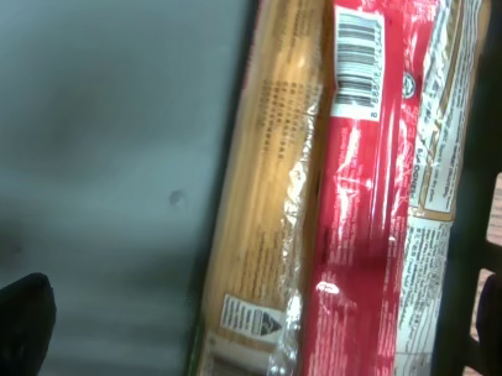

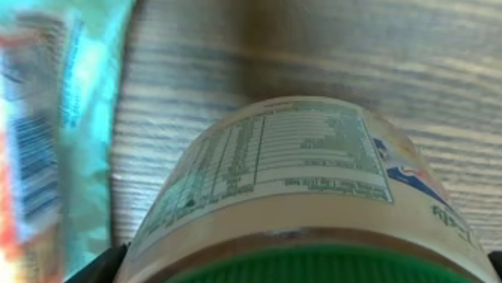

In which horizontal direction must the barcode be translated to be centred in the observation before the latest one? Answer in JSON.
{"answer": "left"}
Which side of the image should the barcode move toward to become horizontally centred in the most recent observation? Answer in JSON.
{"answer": "right"}
